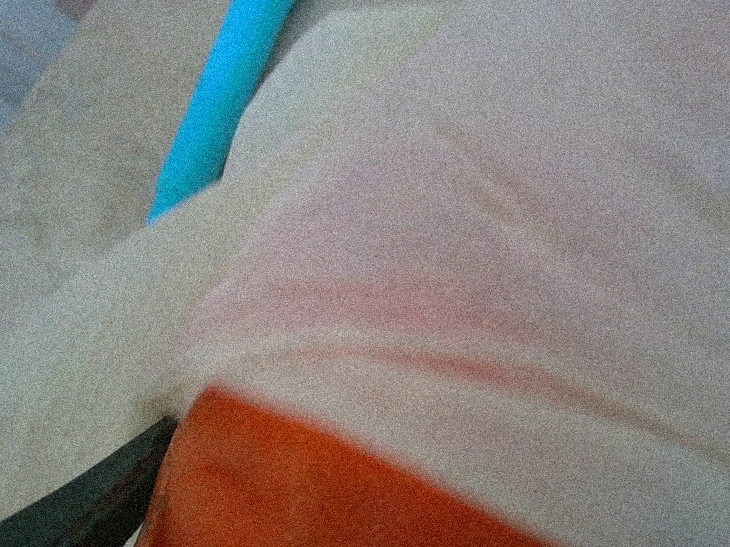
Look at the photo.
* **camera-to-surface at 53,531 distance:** 0.055 m
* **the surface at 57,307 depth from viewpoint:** 0.299 m
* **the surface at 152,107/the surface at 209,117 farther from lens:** The surface at 152,107
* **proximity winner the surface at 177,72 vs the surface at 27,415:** The surface at 27,415
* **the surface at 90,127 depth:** 0.352 m
